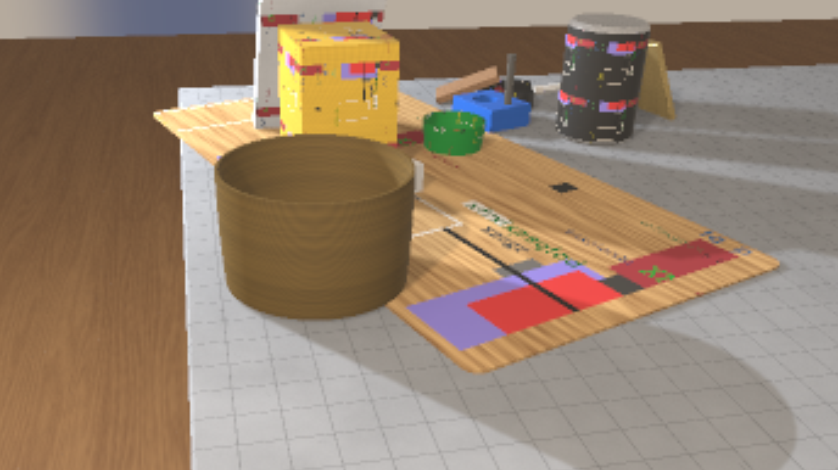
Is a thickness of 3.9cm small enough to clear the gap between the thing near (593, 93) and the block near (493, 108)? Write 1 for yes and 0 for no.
0
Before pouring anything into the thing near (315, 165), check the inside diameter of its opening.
around 11.8cm
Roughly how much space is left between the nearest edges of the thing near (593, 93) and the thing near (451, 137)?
around 8.3cm
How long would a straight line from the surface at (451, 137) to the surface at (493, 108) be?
around 9.1cm
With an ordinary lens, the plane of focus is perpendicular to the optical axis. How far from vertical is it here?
around 25 degrees
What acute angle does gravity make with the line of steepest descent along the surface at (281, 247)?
around 1 degree
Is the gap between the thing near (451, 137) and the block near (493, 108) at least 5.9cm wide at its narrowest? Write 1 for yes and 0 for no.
0
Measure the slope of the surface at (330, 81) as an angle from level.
around 90 degrees
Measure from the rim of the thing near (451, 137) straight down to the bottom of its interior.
around 2.3cm
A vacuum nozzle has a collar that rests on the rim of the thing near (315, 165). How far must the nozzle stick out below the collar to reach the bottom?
around 6.9cm
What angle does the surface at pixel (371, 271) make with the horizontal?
around 88 degrees
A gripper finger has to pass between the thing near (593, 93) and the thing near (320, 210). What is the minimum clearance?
around 29.9cm
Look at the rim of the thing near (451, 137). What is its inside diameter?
around 5.6cm
